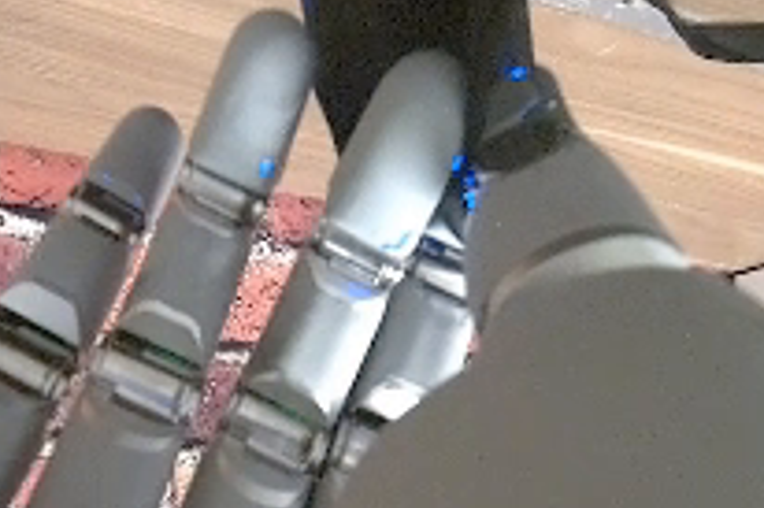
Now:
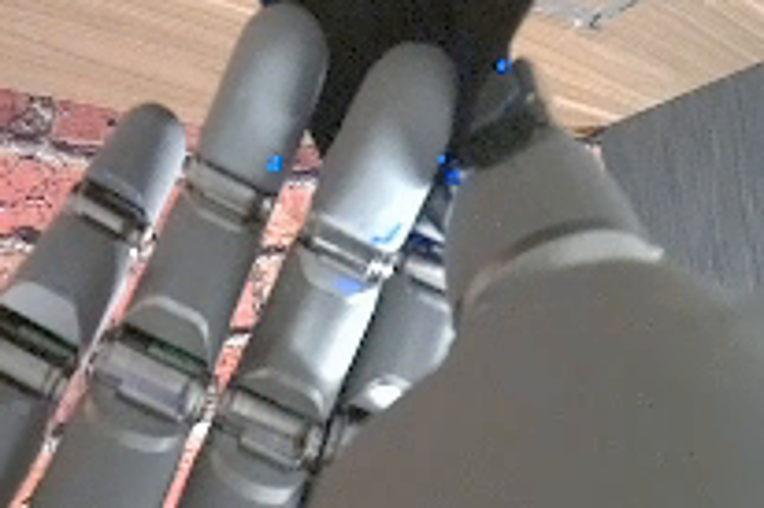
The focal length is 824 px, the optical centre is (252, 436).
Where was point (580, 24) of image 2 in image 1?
out of view
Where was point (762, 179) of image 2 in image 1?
out of view
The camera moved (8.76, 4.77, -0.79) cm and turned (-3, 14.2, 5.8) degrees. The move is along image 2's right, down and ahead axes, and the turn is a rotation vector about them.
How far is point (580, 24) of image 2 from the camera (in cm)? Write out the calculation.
In image 1: out of view, so can't triangulate
Depth ≈ 61.1 cm
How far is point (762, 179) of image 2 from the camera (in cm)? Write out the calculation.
In image 1: out of view, so can't triangulate
Depth ≈ 175.4 cm
